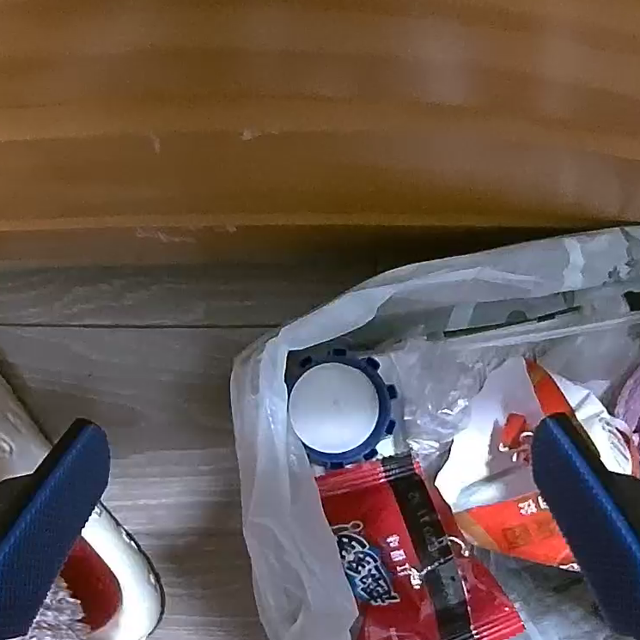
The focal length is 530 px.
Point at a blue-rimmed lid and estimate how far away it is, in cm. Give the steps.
Location: (338, 403)
Opposite edges: (341, 355), (341, 466)
Span in pixels = 466 − 355 = 111 px
True span ≈ 5.0 cm
Distance from the camera = focal length × true span ÷ span in pixels = 530 × 5.0 ÷ 111 = 23.9 cm
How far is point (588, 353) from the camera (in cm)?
23.1
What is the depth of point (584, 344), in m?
0.23
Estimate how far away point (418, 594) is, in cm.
17.9
